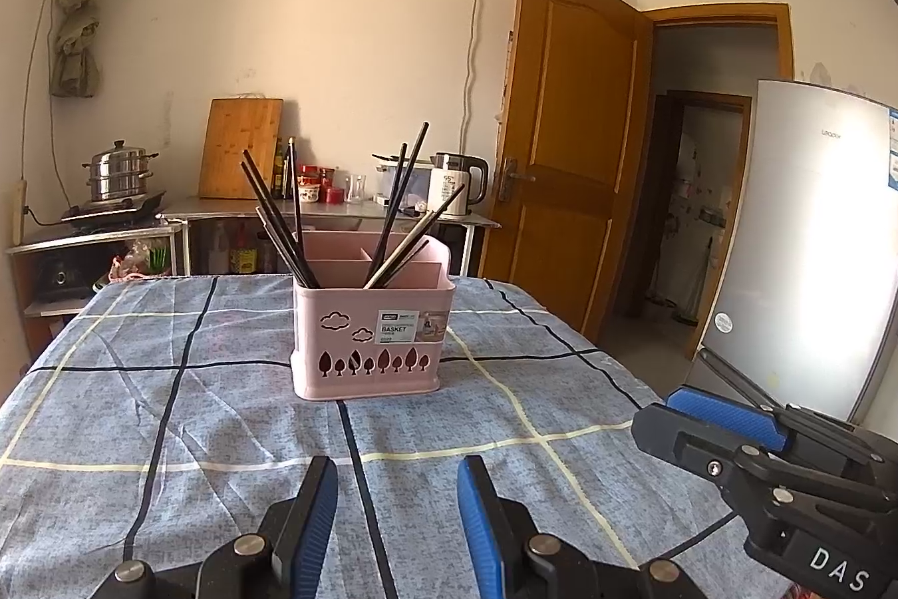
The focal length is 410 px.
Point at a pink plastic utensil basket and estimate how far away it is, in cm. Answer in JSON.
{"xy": [358, 341], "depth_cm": 37.5}
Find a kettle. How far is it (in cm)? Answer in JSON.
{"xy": [451, 170], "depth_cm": 132.9}
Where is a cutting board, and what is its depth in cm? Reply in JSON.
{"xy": [247, 122], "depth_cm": 138.5}
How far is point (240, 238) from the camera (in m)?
1.53
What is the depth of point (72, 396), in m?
0.32
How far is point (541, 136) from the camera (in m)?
1.41
